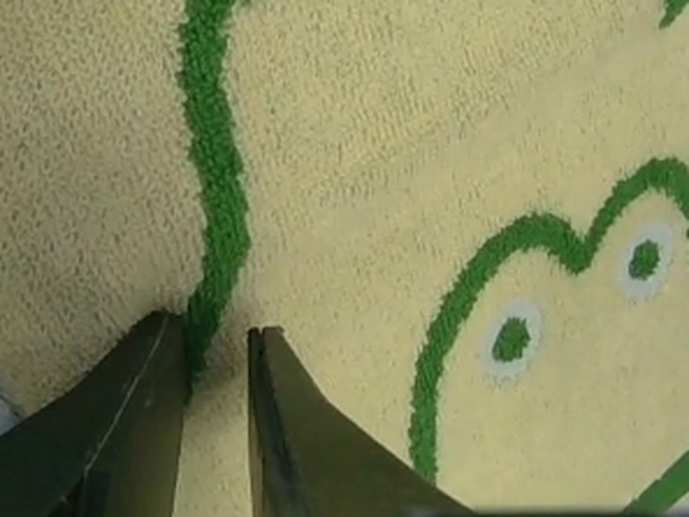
camera to pixel [553, 221] distance pls
Measure in cm.
20.2
What's the camera depth reading for pixel [77, 515]? Measure in cm.
7.5
Find the distance between pixel [133, 392] and the camera. Measure in cm.
10.7
Give me the range from the camera to pixel [172, 151]. Measure in cm.
14.0
Next, the distance between pixel [472, 1] and pixel [678, 425]. Measure in cm.
15.4
Estimate how far from the lens pixel [472, 1] is. Measure in cm.
16.7
